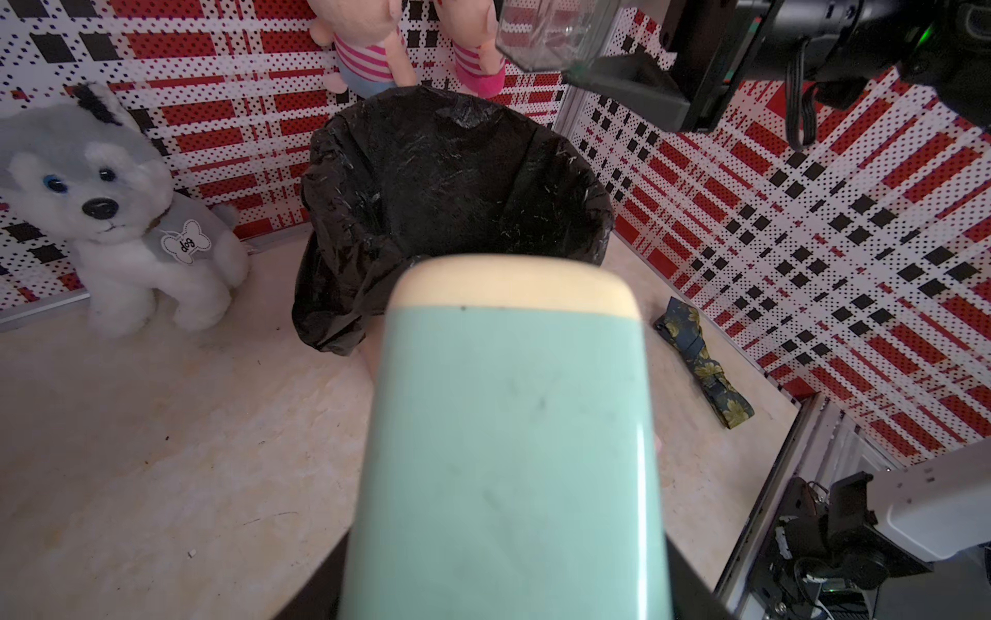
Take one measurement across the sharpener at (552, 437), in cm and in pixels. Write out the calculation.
True span ≈ 4.9 cm
Opposite edges: (367, 437), (653, 437)
Span in the image = 653 - 367 = 286 px
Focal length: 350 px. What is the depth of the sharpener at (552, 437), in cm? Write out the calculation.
Depth = focal length · true span / span in the image = 350 · 4.9 / 286 = 6.0 cm
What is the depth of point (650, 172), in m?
0.744
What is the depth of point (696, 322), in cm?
61.5
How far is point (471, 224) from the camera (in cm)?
42.7
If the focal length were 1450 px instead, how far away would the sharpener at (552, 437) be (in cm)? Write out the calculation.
Depth = focal length · true span / span in the image = 1450 · 4.9 / 286 = 24.8 cm
